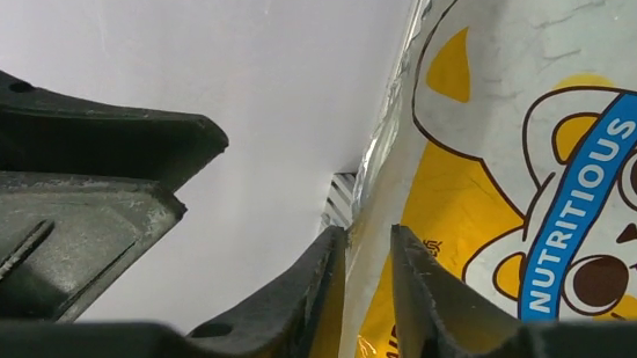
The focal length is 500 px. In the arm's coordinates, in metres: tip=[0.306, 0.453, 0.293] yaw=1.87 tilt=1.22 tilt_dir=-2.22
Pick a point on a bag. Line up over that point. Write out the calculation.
Bag: at (613, 167)
Where the gripper would land: (542, 220)
Offset right in the picture: about 0.020 m
Offset up in the picture: about 0.020 m
Picture right, in the arm's axes = (cos(yaw), sin(yaw)) = (cos(1.87), sin(1.87)) = (-0.295, 0.956)
Picture up, in the arm's axes = (-sin(yaw), cos(yaw)) = (-0.956, -0.295)
Move = offset right * picture right + offset up * picture up = 0.020 * (-0.295, 0.956) + 0.020 * (-0.956, -0.295) = (-0.025, 0.013) m
New position = tip + move = (0.306, 0.453) + (-0.025, 0.013) = (0.281, 0.466) m
Length of the move = sqrt((-0.025)^2 + 0.013^2) = 0.028 m
Lined up before the move (within 0.02 m)? 0.028 >= 0.02, so no
